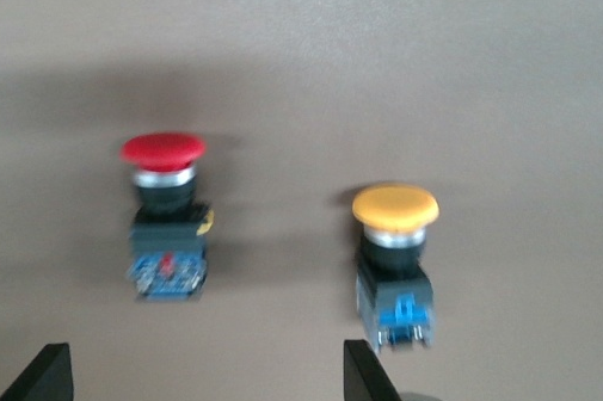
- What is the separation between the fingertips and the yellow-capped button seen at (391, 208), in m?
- 0.108 meters
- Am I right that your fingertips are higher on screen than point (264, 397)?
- Yes
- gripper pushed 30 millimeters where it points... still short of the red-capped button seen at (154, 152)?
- Yes
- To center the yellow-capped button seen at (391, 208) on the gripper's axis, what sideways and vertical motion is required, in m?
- 0.083 meters right and 0.041 meters up
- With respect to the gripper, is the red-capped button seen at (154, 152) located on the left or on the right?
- Left
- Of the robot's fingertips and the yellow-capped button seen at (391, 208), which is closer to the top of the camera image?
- The yellow-capped button seen at (391, 208)
